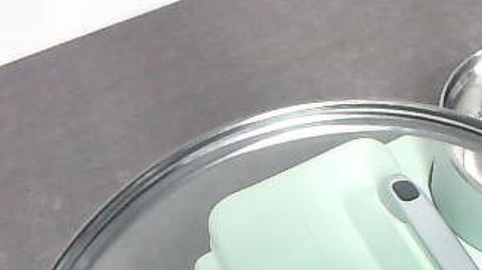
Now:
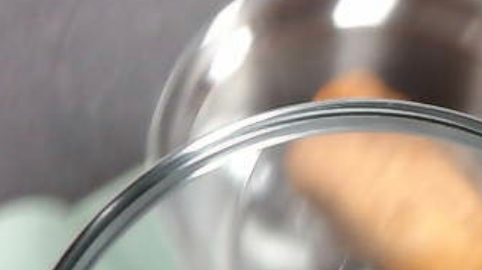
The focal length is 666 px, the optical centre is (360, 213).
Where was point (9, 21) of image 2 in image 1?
[328, 50]
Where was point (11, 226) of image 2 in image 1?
[357, 145]
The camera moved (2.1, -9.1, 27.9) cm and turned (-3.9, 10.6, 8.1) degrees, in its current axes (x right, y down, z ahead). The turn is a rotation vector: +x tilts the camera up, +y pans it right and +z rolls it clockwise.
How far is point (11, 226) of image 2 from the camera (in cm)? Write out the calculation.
In image 1: (357, 145)
Lens distortion: small
Corrected for the turn = (357, 145) rotated by (3.9, -10.6, -8.1) degrees = (219, 107)
Disparity in x = 219 - 11 = 208 px
Pixels from centre = 219 - 360 = -141 px
Depth = (focal length × move right - pixels from centre × move ahead) / disparity = (666 × 2.1 - (-141) × 27.9) / 208 = (1398.6 - (-3933.9)) / 208 = 5332.5 / 208 = 25.6 cm
